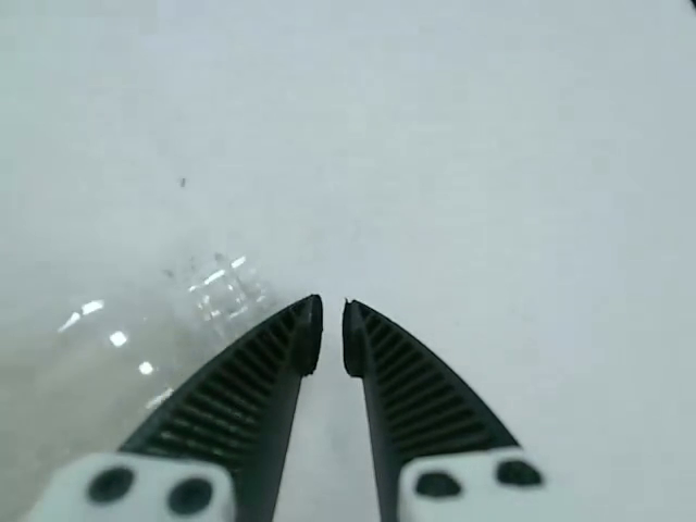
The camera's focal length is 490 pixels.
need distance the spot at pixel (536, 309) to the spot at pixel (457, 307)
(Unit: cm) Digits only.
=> 3.3
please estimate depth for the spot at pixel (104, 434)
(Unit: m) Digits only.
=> 0.143
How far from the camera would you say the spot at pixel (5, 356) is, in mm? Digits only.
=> 140
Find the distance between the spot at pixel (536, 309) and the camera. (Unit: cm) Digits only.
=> 18.6
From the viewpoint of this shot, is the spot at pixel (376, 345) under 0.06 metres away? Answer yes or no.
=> no
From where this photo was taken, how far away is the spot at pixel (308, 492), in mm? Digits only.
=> 159
